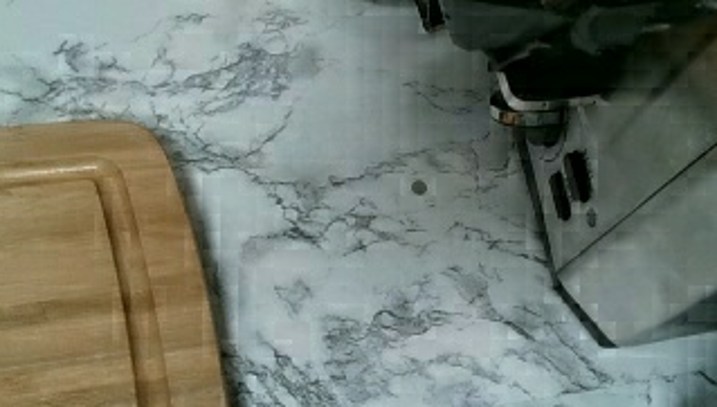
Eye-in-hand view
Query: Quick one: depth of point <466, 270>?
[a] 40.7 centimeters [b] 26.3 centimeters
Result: b
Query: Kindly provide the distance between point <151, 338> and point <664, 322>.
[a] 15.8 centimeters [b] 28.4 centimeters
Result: a
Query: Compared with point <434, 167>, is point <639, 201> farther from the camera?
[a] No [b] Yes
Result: a
